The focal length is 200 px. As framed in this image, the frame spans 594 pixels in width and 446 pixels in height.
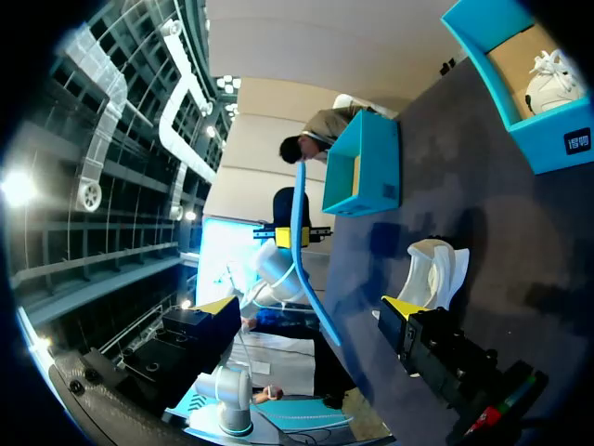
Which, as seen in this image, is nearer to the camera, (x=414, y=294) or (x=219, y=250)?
(x=414, y=294)

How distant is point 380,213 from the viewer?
0.64 metres

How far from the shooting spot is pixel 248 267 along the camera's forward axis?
187.4cm

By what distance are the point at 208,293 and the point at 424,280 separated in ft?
6.54

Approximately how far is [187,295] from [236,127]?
5753mm

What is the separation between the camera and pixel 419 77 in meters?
1.04

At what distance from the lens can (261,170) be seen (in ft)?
7.40

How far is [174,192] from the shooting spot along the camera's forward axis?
4610 mm

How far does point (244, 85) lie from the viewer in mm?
1718

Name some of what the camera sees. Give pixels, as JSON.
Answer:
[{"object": "shoe", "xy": [436, 269]}]

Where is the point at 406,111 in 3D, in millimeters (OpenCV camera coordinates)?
(313, -379, 493)

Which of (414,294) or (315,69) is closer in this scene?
(414,294)

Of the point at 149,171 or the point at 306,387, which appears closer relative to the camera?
the point at 306,387

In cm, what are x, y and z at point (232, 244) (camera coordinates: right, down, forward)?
(-78.3, 16.4, 185.9)

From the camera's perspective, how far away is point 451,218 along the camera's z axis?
1.090 ft

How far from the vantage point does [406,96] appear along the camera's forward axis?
128.0cm

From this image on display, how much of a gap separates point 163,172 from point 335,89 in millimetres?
5284

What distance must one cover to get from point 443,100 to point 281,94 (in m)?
2.09
